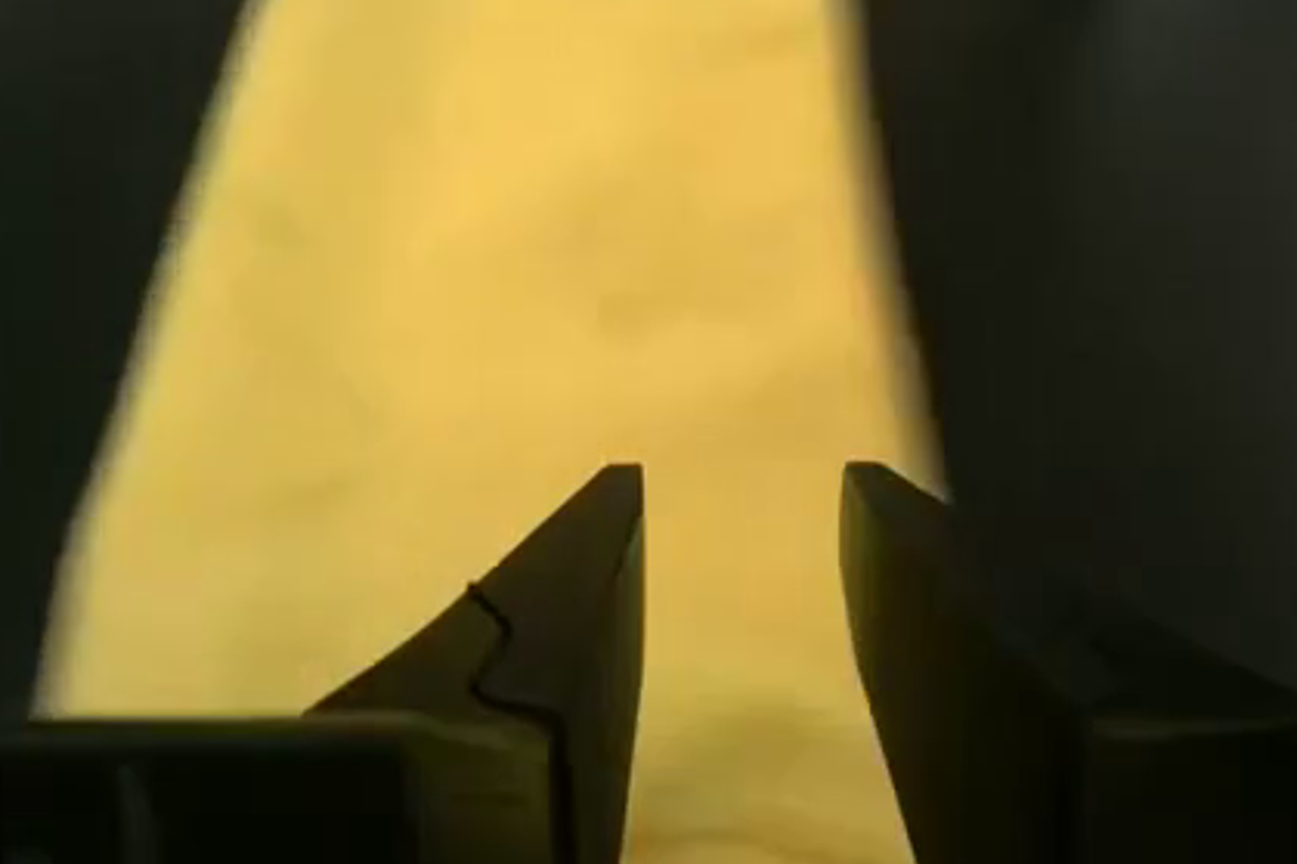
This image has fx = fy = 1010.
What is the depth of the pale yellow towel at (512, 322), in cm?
20.6
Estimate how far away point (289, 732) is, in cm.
3.5
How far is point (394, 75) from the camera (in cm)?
23.8
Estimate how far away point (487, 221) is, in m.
0.21
